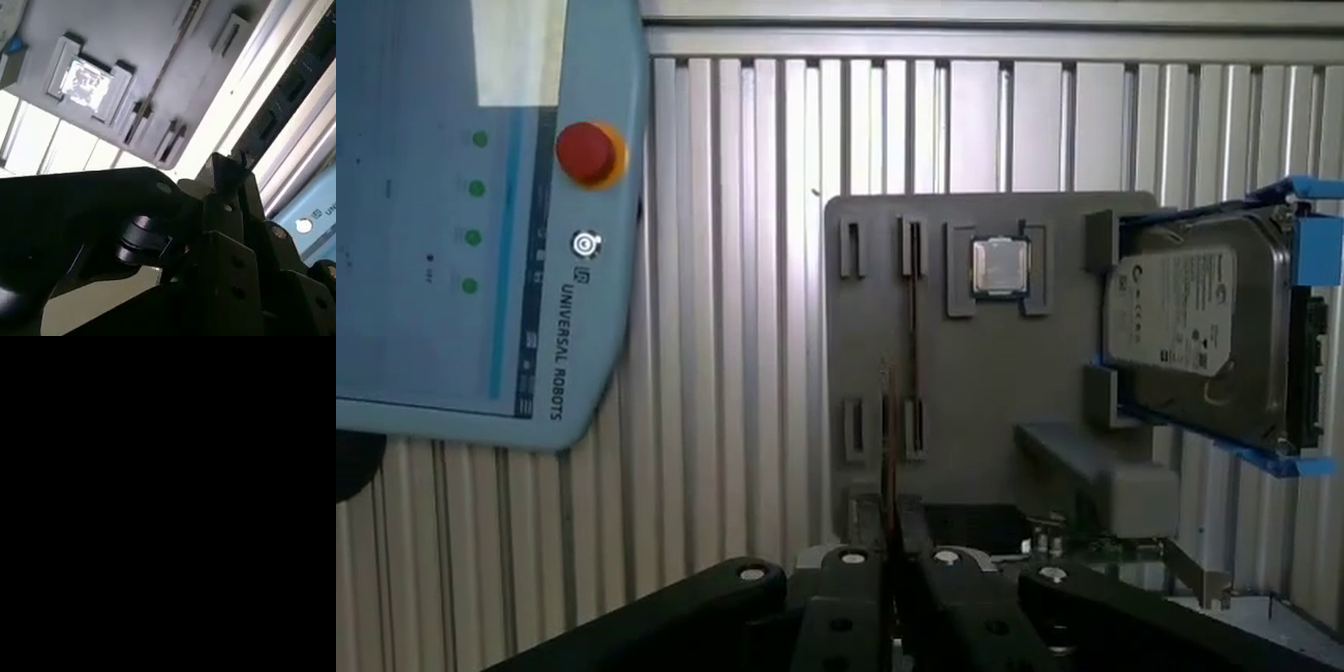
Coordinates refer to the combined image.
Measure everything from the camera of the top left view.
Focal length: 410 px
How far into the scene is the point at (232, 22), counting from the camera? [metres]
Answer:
about 0.326 metres
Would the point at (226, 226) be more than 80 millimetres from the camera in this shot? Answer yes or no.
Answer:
yes
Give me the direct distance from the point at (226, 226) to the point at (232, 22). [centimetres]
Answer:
about 25.8 centimetres
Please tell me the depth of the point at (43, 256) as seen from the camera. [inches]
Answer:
about 3.0 inches
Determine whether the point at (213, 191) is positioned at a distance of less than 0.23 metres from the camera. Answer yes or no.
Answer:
yes
